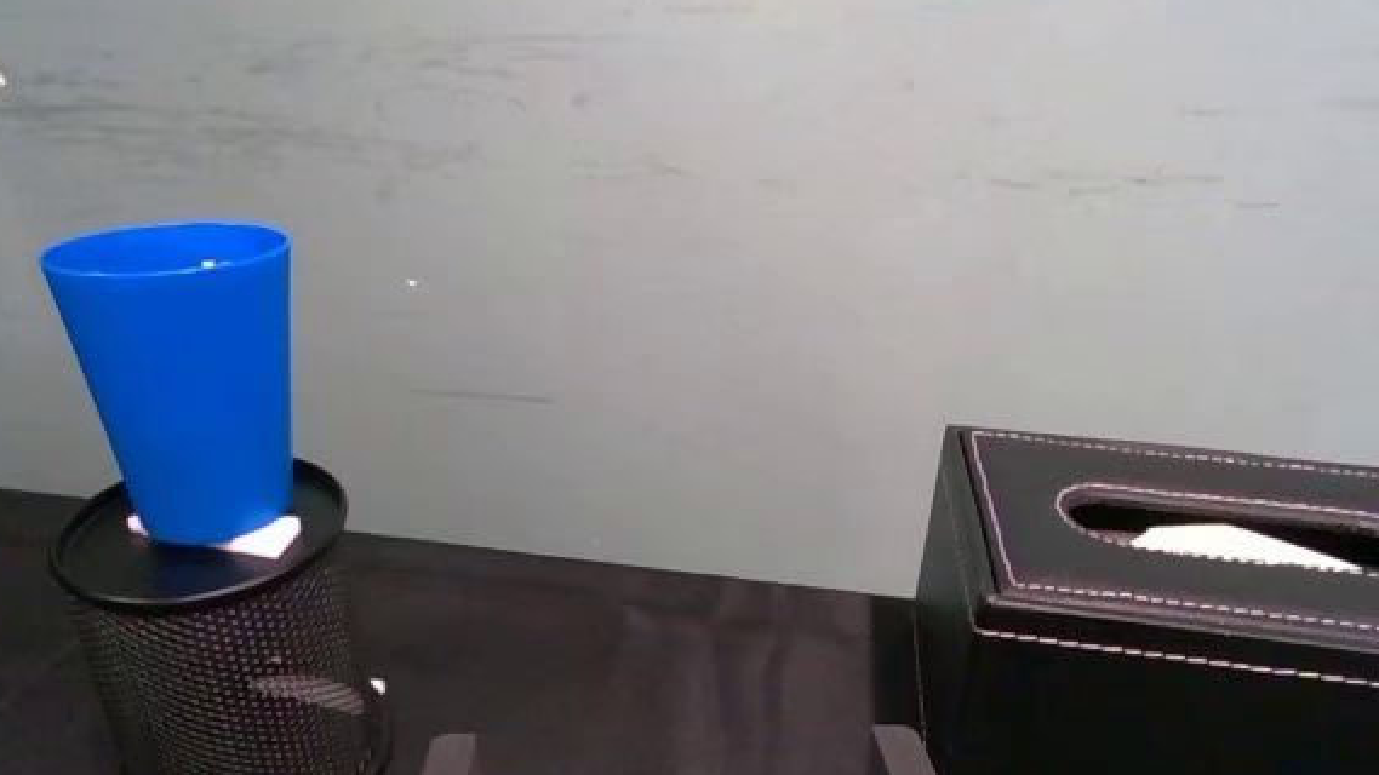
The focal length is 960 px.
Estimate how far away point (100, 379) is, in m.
0.247
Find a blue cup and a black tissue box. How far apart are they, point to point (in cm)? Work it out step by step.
Blue cup: pixel (187, 379), depth ≈ 24.4 cm
Black tissue box: pixel (1159, 672), depth ≈ 25.6 cm
Gap across the image ≈ 26.9 cm
Depth gap = 25.6 - 24.4 = 1.2 cm
Distance = √(gap across the image² + depth gap²) = √(26.9² + 1.2²) = 26.9 cm
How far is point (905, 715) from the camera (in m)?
0.352
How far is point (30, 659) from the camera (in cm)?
37.9
